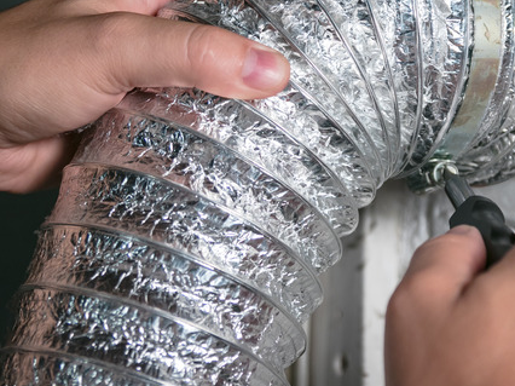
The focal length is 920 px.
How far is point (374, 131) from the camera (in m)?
0.446
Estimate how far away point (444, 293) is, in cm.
38.4
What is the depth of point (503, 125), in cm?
47.1
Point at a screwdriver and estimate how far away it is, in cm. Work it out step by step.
Location: (478, 215)
Endpoints: (444, 168), (505, 253)
Apparent size = √((505 − 444)² + (253 − 168)²) = 105 px
True size ≈ 5.0 cm
Distance from the camera = focal length × true size / apparent size = 920 × 5.0 / 105 = 43.8 cm
